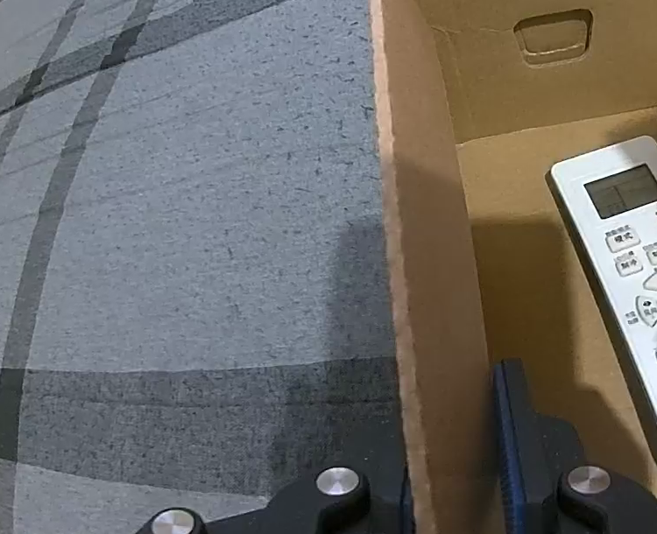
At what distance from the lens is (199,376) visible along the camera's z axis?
231 mm

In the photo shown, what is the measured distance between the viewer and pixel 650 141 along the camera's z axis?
0.18m

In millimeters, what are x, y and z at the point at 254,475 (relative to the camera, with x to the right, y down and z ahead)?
(-32, 82, 202)

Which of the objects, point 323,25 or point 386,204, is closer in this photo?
point 386,204

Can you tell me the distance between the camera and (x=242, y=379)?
0.22m

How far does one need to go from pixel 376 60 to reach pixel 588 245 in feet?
0.34

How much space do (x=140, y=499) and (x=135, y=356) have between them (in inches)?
2.66

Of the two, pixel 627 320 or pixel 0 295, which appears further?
pixel 0 295

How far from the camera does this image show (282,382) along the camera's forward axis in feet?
0.70

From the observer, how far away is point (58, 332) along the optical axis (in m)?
0.28

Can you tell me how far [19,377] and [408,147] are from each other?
0.28 meters

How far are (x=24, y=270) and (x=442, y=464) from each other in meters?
0.32

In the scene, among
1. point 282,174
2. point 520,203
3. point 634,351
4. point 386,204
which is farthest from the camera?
point 282,174

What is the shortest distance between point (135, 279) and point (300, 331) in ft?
0.34

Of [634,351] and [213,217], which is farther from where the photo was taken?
[213,217]

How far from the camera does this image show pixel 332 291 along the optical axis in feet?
0.73

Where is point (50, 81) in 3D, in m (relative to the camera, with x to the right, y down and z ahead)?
(-0.255, -0.154, 0.414)

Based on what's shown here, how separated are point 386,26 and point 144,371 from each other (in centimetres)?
19.1

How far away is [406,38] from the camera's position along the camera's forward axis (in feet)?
0.45

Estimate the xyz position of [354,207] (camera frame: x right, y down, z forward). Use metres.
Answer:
(0.011, -0.026, 0.236)

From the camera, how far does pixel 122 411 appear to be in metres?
0.24

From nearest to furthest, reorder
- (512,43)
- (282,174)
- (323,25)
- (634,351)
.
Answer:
(634,351)
(512,43)
(282,174)
(323,25)

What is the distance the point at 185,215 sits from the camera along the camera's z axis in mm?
274
